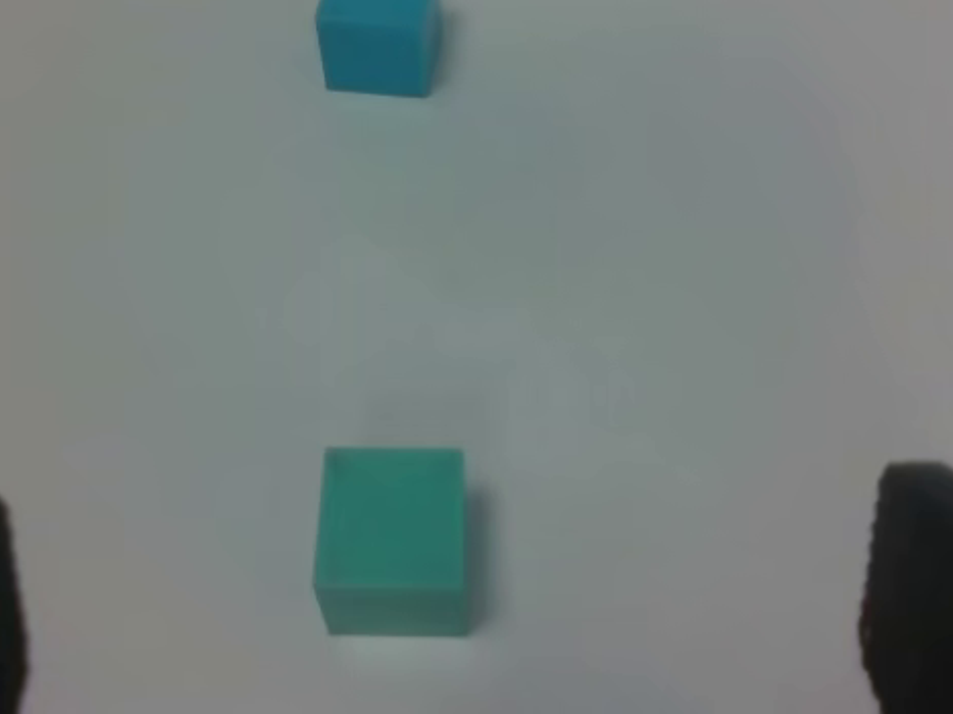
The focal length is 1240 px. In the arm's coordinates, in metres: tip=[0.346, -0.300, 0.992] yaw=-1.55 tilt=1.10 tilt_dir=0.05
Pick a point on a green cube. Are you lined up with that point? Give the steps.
Green cube: pixel (390, 541)
Where the gripper would land, going straight down: below the image
Error right in the image ≈ -0.005 m
Error up in the image ≈ 0.088 m
Image right, in the arm's axes = (cos(yaw), sin(yaw)) = (cos(-1.55), sin(-1.55)) = (0.021, -1.000)
Image up, in the arm's axes = (-sin(yaw), cos(yaw)) = (1.000, 0.021)
Move = error right × image right + error up × image up = -0.005 × (0.021, -1.000) + 0.088 × (1.000, 0.021) = (0.088, 0.007) m
New position = tip + move = (0.346, -0.300) + (0.088, 0.007) = (0.434, -0.293) m
Distance to move = √(0.088² + 0.007²) = 0.088 m
Lined up (within 0.02 m)? 0.088 ≥ 0.02, so no
